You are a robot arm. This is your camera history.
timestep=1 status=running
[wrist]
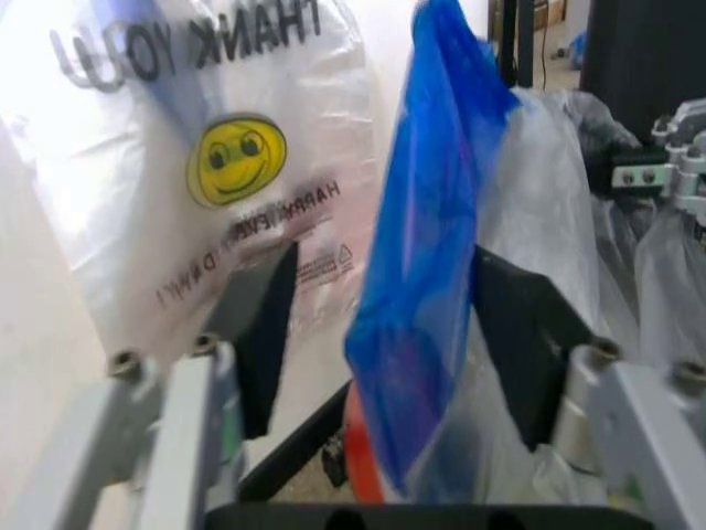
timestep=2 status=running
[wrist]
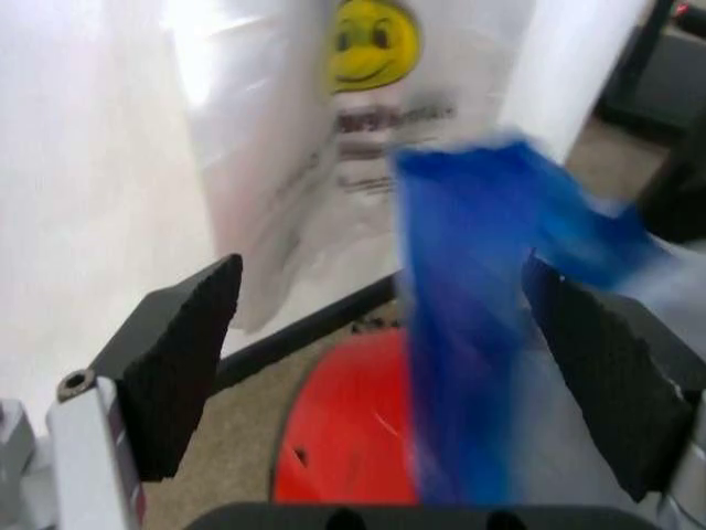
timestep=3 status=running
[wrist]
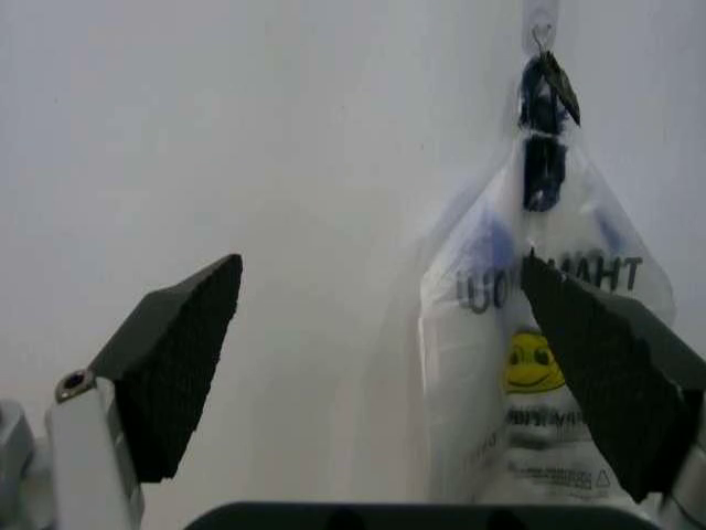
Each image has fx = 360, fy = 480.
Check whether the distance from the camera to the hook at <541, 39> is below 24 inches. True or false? true
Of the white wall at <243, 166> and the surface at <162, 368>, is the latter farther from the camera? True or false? false
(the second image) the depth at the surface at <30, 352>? 12.9 inches from the camera.
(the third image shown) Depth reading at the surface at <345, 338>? Close to 16.1 inches.
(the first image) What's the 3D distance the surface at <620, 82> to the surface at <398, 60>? That's roughly 16.0 inches.
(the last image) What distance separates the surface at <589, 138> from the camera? The surface at <589, 138> sits about 16.3 inches away.
